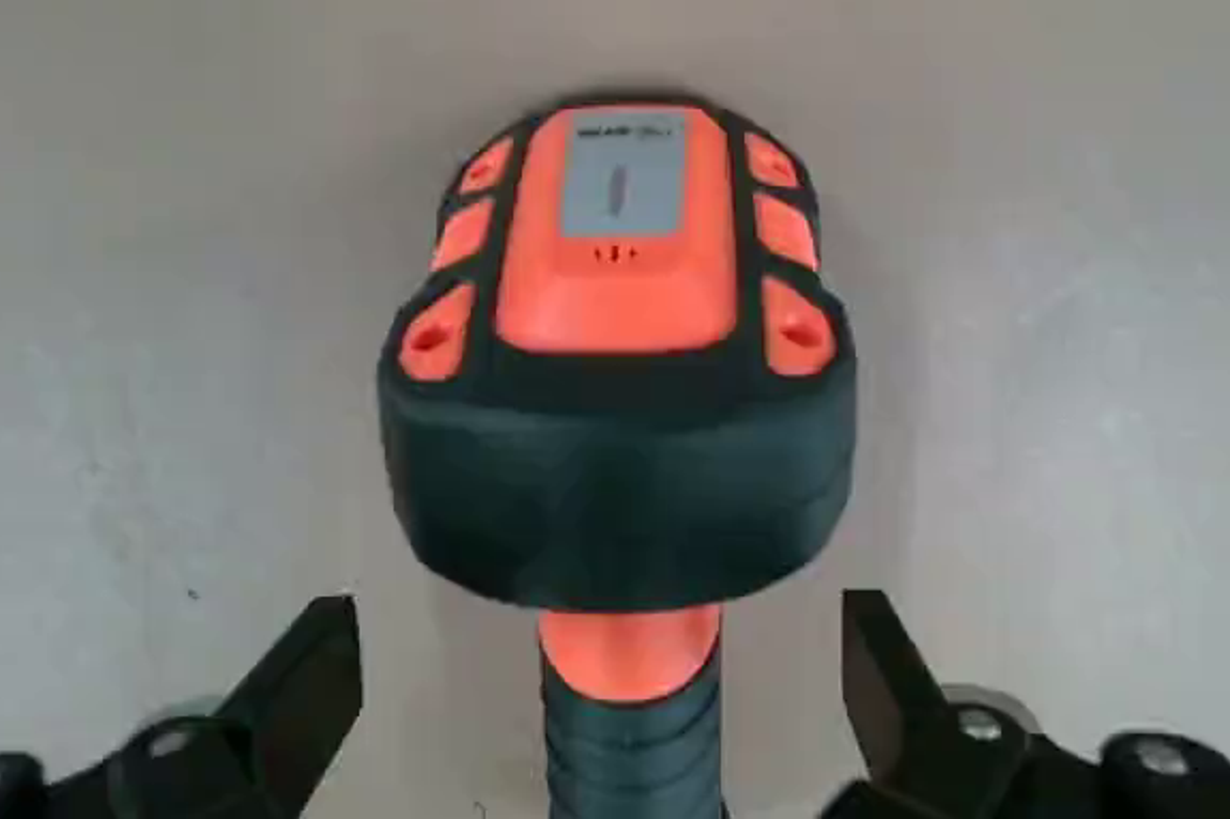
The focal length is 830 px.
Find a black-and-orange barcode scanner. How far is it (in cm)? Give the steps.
Pixel: (615, 353)
Edge pixels: (383, 454), (854, 454)
Apparent size = 854 - 383 = 471 px
True size ≈ 6.4 cm
Distance from the camera = focal length · true size / apparent size = 830 · 6.4 / 471 = 11.3 cm
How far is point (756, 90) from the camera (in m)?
0.174
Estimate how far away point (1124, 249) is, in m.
0.180
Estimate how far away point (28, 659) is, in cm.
21.1
